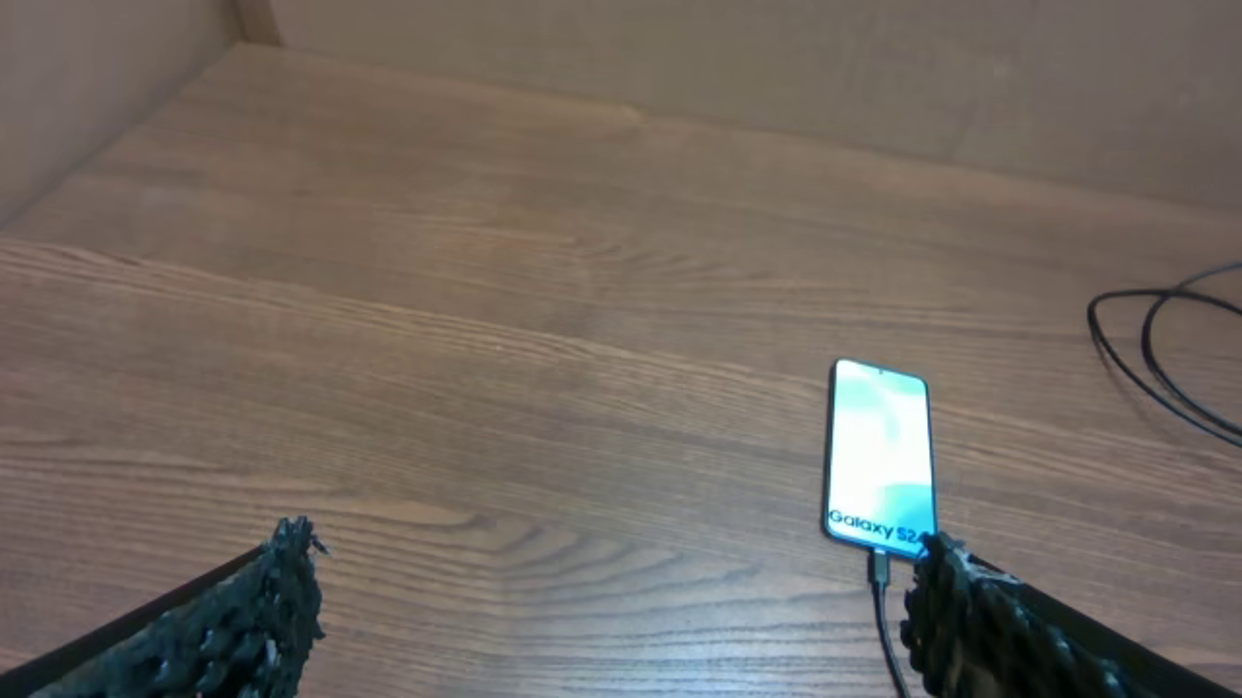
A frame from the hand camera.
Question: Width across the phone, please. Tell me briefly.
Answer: Just about 80 mm.

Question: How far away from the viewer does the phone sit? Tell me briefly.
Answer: Maybe 459 mm.

